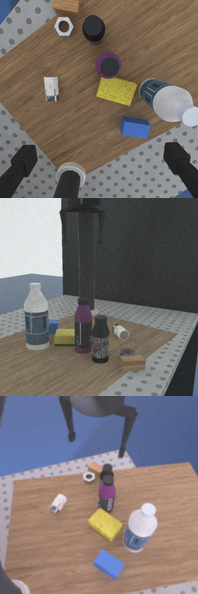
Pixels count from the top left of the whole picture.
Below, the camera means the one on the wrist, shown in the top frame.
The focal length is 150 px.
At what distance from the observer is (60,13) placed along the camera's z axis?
345 millimetres

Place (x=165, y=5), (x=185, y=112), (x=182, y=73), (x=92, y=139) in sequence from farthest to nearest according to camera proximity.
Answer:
(x=92, y=139), (x=182, y=73), (x=165, y=5), (x=185, y=112)

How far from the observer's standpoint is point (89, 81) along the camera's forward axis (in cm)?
38.7

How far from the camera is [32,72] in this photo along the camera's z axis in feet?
1.253

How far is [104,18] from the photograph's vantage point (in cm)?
34.7

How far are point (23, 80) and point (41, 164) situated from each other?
0.862ft

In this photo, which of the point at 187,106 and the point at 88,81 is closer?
the point at 187,106

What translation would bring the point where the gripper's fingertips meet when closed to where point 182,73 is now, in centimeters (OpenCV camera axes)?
(21.4, -10.5, 27.2)

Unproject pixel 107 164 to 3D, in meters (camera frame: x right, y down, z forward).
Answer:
(0.026, 0.202, 0.456)

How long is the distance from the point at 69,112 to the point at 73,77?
0.319 feet

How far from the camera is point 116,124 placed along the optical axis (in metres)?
0.418

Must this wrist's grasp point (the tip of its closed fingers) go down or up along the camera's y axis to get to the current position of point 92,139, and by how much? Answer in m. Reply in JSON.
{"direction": "down", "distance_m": 0.081}

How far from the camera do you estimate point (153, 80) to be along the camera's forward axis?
351 mm

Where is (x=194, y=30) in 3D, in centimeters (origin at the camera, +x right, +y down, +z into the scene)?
(22.8, -16.3, 35.2)

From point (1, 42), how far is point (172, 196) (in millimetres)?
683

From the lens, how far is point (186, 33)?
35.3 cm

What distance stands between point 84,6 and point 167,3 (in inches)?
7.48

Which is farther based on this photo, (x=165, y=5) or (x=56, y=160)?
(x=56, y=160)

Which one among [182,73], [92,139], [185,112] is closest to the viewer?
[185,112]

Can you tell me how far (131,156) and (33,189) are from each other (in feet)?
1.115

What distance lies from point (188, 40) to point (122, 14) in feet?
0.569

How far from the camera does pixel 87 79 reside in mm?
385

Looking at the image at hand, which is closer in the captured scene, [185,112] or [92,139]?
[185,112]

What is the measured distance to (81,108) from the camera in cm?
40.7

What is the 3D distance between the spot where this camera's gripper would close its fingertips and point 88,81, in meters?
0.294

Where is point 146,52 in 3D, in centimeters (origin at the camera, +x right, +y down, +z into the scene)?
(11.7, -11.6, 36.6)

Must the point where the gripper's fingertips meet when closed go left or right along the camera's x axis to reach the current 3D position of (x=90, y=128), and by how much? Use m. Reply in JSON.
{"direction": "left", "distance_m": 0.025}
